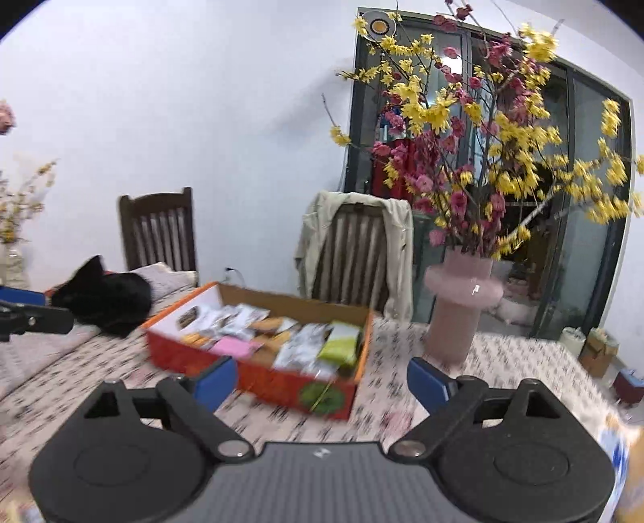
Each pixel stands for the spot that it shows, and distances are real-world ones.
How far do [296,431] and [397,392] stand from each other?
0.166 m

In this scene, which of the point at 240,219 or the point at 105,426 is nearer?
the point at 105,426

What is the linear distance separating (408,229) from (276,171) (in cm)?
97.8

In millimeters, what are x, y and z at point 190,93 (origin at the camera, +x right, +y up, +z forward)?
(-583, 861, 1006)

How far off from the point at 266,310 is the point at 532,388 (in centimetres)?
53.1

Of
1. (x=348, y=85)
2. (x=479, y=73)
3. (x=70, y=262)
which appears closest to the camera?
(x=479, y=73)

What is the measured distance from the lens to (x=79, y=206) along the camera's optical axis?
65.9 centimetres

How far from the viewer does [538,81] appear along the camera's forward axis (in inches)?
12.02

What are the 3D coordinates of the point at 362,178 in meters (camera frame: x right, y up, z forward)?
(0.246, 0.718, 1.821)

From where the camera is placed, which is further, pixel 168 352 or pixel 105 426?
pixel 168 352

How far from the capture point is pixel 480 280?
444 millimetres

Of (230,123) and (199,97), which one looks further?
(230,123)

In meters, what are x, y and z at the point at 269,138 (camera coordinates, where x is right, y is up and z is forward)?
(-0.342, 0.958, 1.700)

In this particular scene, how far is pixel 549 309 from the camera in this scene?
188.1 cm

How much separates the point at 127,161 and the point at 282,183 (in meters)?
1.110

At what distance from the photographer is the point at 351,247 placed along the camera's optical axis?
1.357m

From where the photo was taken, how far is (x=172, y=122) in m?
0.972

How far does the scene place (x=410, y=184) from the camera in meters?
0.449

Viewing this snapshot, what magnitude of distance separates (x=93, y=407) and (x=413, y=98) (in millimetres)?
287

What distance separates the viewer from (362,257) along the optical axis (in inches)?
53.28

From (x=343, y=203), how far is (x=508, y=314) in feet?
6.725

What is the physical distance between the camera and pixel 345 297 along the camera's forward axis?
1422 mm

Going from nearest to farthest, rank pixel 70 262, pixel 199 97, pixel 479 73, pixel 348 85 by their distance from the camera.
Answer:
1. pixel 479 73
2. pixel 70 262
3. pixel 199 97
4. pixel 348 85
